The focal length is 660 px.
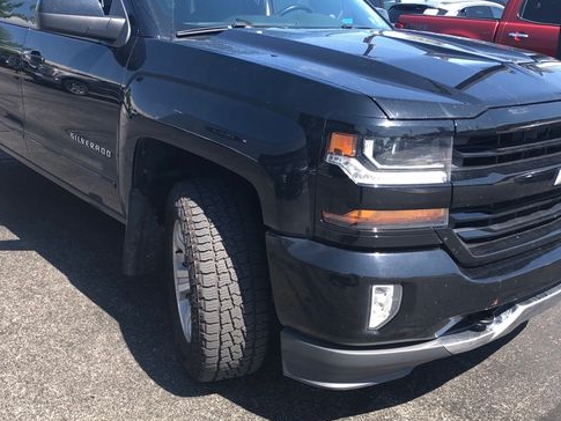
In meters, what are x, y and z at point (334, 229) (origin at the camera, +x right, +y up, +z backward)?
(0.17, -0.06, -2.12)

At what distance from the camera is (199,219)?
2.58 m

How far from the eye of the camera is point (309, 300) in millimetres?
2192

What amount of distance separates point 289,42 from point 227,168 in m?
0.70

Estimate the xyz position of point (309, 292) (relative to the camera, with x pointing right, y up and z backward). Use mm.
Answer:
(94, -266, -2178)

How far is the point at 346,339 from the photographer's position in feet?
7.23

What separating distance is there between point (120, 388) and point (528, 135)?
193cm

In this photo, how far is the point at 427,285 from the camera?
7.06 ft

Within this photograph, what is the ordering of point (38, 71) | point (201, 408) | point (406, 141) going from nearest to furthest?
1. point (406, 141)
2. point (201, 408)
3. point (38, 71)

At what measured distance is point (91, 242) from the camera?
14.7ft

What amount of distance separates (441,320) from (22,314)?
226 centimetres

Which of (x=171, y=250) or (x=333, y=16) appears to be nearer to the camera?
(x=171, y=250)

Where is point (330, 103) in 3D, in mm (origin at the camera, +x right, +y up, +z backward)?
(160, 346, -2139)

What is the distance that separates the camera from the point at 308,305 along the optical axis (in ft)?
7.24

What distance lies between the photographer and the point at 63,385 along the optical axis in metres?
2.85

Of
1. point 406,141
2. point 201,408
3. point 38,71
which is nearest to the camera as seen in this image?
point 406,141

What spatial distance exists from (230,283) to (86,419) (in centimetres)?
81

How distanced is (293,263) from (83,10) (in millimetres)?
1587

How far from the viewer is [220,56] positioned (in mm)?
2596

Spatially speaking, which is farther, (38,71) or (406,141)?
(38,71)

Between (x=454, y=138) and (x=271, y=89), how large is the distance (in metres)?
0.65

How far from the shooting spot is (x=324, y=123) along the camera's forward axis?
212 cm
